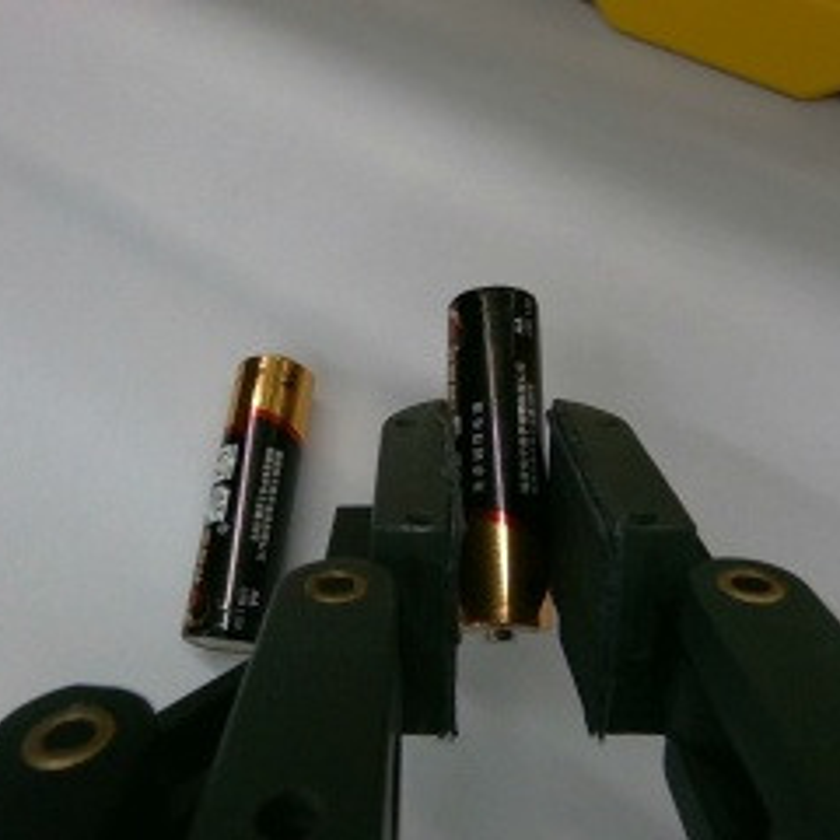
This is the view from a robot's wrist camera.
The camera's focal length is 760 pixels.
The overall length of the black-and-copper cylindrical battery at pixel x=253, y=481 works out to 5.0cm.
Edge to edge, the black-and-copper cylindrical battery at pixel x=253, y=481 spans 1.3cm.
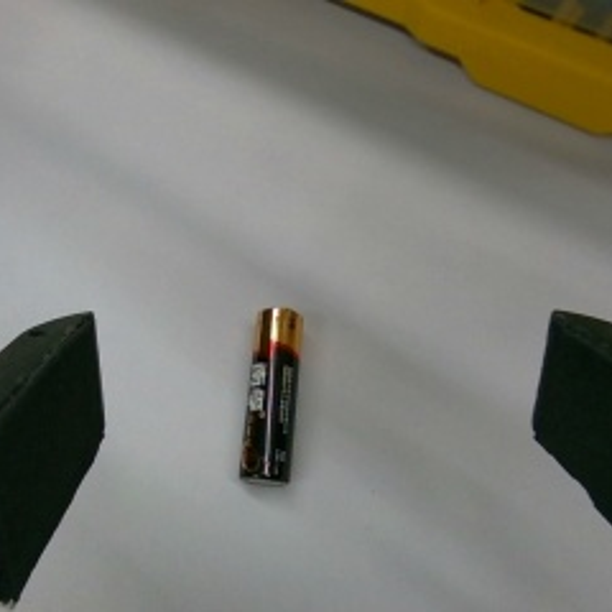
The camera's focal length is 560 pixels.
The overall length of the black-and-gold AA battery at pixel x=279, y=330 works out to 4.9cm.
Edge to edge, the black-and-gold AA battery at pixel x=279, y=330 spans 1.3cm.
